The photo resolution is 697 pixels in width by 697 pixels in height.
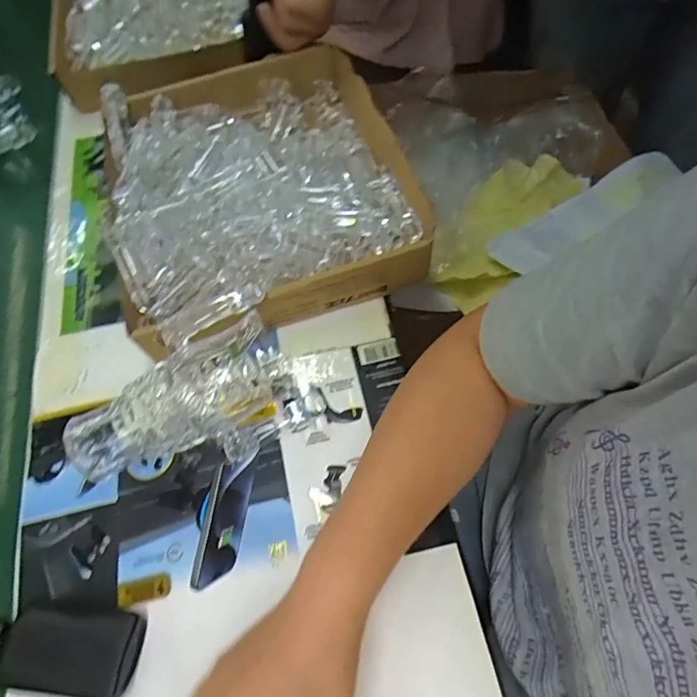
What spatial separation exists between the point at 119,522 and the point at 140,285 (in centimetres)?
20.3

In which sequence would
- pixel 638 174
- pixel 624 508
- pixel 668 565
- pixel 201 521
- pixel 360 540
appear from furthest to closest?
pixel 638 174, pixel 201 521, pixel 360 540, pixel 624 508, pixel 668 565

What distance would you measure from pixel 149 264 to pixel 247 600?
0.291 m

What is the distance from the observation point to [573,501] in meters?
0.299

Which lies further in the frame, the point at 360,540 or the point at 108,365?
the point at 108,365

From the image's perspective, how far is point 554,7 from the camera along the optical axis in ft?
2.344

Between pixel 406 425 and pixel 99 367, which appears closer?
pixel 406 425

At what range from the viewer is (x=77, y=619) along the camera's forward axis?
0.354 meters

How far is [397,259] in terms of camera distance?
435mm

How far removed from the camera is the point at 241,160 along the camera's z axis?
45.4 centimetres

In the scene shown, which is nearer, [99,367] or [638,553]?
[638,553]

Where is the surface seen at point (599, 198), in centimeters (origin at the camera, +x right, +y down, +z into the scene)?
(31.3, -18.8, 60.7)

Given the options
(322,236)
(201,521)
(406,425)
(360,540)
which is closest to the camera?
(360,540)

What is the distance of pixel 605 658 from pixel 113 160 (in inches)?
23.67

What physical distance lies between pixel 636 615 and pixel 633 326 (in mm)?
148

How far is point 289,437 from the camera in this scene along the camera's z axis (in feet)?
1.341

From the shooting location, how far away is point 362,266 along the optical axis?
0.424m

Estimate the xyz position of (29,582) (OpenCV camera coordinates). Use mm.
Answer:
(-245, 180, 373)

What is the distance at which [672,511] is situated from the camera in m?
0.235

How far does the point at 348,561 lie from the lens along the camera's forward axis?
0.966ft

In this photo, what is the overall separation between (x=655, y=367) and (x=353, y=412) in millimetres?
231

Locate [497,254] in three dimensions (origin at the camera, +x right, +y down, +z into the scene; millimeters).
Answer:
(183, -115, 596)

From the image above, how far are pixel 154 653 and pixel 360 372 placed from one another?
0.854ft
